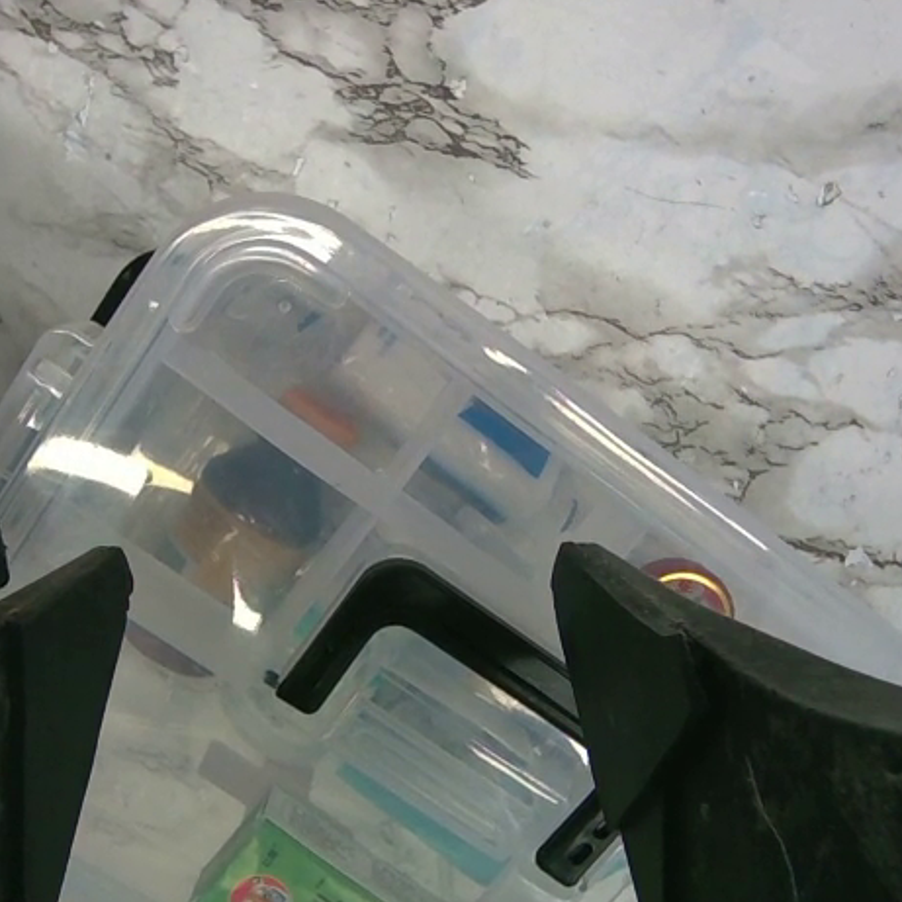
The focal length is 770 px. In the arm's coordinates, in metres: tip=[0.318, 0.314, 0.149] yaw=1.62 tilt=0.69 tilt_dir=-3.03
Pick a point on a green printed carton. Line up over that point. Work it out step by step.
Green printed carton: at (290, 869)
Where the gripper would land: (342, 551)
Offset right in the image ≈ -0.013 m
Offset up in the image ≈ -0.080 m
Image right, in the arm's axes = (cos(yaw), sin(yaw)) = (cos(1.62), sin(1.62)) = (-0.049, 0.999)
Image up, in the arm's axes = (-sin(yaw), cos(yaw)) = (-0.999, -0.049)
Move = offset right × image right + offset up × image up = -0.013 × (-0.049, 0.999) + (-0.080) × (-0.999, -0.049) = (0.081, -0.009) m
Target = tip + move = (0.318, 0.314) + (0.081, -0.009) = (0.399, 0.305) m
Distance to move = √(0.081² + (-0.009)²) = 0.081 m
Lined up before the move (within 0.02 m)? 0.081 ≥ 0.02, so no
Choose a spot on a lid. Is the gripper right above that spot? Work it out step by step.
Lid: at (290, 415)
Where the gripper would land: (342, 551)
Offset right in the image ≈ -0.010 m
Offset up in the image ≈ 0.028 m
Image right, in the arm's axes = (cos(yaw), sin(yaw)) = (cos(1.62), sin(1.62)) = (-0.049, 0.999)
Image up, in the arm's axes = (-sin(yaw), cos(yaw)) = (-0.999, -0.049)
Move = offset right × image right + offset up × image up = -0.010 × (-0.049, 0.999) + 0.028 × (-0.999, -0.049) = (-0.027, -0.011) m
Target = tip + move = (0.318, 0.314) + (-0.027, -0.011) = (0.291, 0.303) m
Distance to move = √((-0.027)² + (-0.011)²) = 0.029 m
Lined up (within 0.02 m)? 0.029 ≥ 0.02, so no
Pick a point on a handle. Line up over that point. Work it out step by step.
Handle: at (404, 595)
Where the gripper would land: (342, 551)
Offset right in the image ≈ 0.013 m
Offset up in the image ≈ -0.009 m
Image right, in the arm's axes = (cos(yaw), sin(yaw)) = (cos(1.62), sin(1.62)) = (-0.049, 0.999)
Image up, in the arm's axes = (-sin(yaw), cos(yaw)) = (-0.999, -0.049)
Move = offset right × image right + offset up × image up = 0.013 × (-0.049, 0.999) + (-0.009) × (-0.999, -0.049) = (0.008, 0.013) m
Target = tip + move = (0.318, 0.314) + (0.008, 0.013) = (0.326, 0.327) m
Distance to move = √(0.008² + 0.013²) = 0.015 m
Lined up before the move (within 0.02 m)? 0.015 < 0.02, so yes
